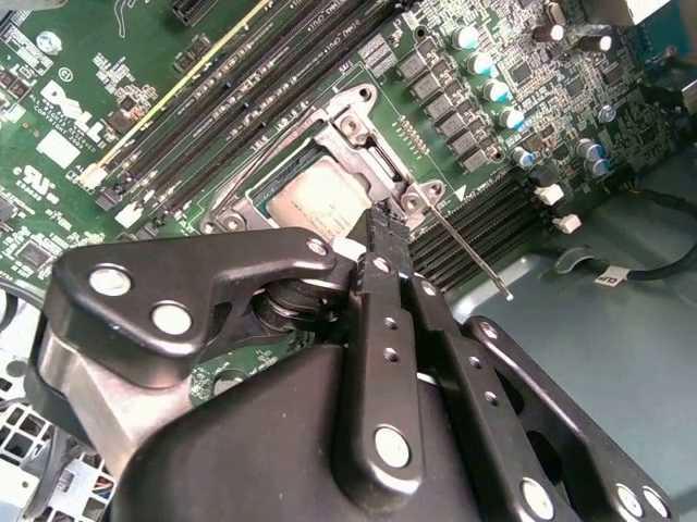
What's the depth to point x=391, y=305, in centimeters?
The depth is 10.3 cm.
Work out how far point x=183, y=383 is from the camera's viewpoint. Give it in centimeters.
Approximately 7.2 cm.
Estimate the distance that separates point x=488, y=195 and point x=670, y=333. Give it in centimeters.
roughly 9.2 cm
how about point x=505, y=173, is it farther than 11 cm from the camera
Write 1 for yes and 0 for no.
1
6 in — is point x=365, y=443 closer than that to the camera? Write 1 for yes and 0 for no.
1
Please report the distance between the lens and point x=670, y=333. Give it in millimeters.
Its depth is about 161 mm.
